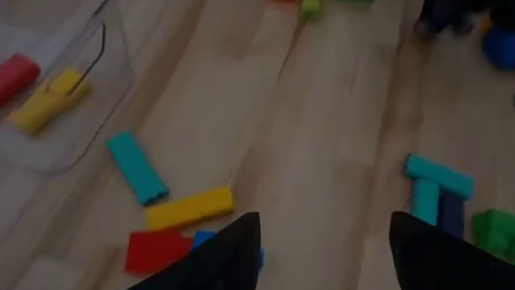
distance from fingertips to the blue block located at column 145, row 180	24.2 cm
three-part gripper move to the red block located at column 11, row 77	left 29.2 cm, up 3.4 cm, forward 23.2 cm
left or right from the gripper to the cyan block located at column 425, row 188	right
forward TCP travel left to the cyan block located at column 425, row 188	22.5 cm
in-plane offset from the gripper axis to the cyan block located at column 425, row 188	right 12.4 cm, down 7.9 cm
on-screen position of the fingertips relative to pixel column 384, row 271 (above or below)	above
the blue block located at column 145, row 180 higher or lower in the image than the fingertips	higher
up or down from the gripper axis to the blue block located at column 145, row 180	down
